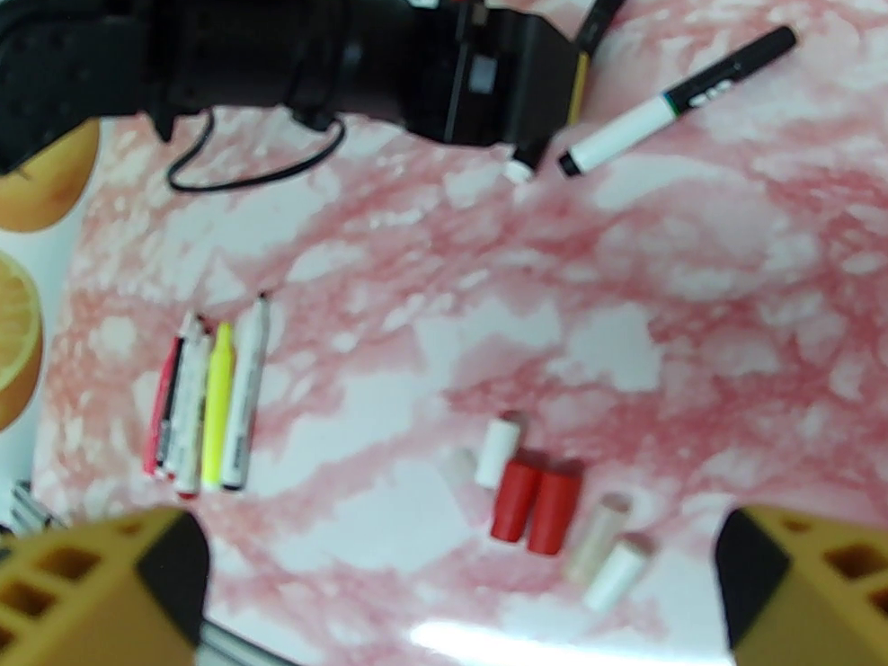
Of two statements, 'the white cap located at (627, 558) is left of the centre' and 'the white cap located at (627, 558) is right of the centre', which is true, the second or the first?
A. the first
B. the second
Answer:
B
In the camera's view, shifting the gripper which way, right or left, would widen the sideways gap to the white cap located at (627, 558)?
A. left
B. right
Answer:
A
